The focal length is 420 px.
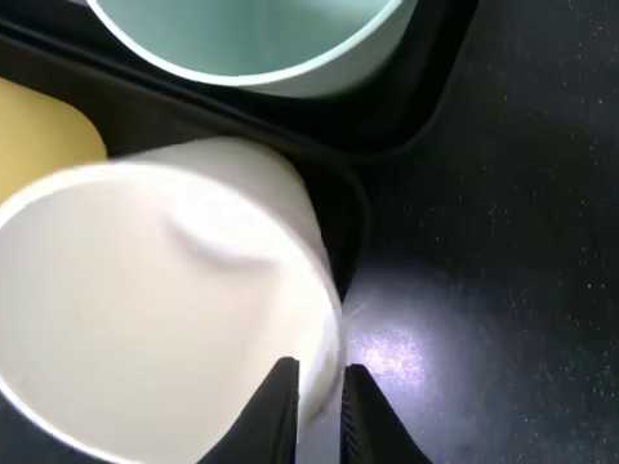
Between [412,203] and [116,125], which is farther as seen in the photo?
[116,125]

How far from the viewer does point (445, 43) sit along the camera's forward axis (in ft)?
0.49

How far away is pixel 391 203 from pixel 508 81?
2.34 inches

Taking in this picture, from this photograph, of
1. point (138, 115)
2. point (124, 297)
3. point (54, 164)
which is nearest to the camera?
point (124, 297)

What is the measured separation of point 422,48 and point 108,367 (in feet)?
0.47

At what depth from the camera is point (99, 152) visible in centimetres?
17.6

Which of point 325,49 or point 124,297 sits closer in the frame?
point 124,297

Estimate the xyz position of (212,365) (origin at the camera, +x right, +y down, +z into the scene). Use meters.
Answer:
(-0.028, 0.039, 0.123)

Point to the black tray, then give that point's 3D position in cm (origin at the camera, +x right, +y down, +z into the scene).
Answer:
(405,123), at (3.6, -4.0, 15.6)

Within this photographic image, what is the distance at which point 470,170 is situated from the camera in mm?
154

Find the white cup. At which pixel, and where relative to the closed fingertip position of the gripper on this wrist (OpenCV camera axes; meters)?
(142, 297), offset (-0.052, -0.012, 0.027)

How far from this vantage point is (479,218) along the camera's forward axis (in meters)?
0.16

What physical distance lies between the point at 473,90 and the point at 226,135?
95 mm

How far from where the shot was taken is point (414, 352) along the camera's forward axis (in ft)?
0.55

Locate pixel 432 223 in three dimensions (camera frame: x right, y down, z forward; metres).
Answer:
(0.047, -0.003, 0.159)

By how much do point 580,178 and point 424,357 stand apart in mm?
89

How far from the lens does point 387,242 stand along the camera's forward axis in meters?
0.16

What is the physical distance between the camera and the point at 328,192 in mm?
166

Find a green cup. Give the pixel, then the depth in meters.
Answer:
[245, 27], 0.157 meters

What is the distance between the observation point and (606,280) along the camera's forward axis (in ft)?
0.50
